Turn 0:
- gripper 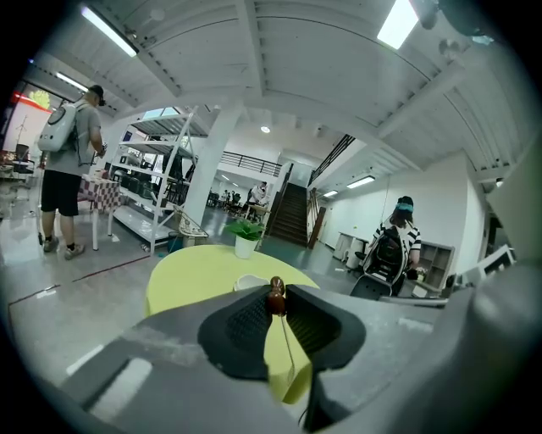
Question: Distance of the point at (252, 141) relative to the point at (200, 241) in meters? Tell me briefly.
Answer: Approximately 6.34 meters.

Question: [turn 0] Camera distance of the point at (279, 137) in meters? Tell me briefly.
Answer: Close to 6.15 meters.

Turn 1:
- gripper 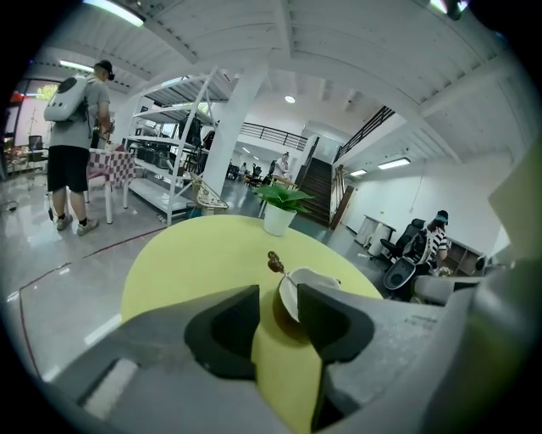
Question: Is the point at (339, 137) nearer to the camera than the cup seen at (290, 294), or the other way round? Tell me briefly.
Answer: Looks like the cup seen at (290, 294).

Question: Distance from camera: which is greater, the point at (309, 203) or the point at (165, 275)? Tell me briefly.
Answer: The point at (309, 203), by depth.

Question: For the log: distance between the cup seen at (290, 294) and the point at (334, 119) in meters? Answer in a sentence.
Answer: That's roughly 7.29 meters.

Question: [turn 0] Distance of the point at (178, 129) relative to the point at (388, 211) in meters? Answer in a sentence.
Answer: The distance is about 4.34 meters.

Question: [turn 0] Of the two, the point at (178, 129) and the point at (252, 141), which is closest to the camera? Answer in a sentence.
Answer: Pretty sure it's the point at (178, 129).

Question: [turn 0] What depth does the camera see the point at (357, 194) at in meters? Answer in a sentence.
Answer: The depth is 3.62 meters.

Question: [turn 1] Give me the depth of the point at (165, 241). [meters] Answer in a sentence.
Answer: The camera is 0.22 meters from the point at (165, 241).

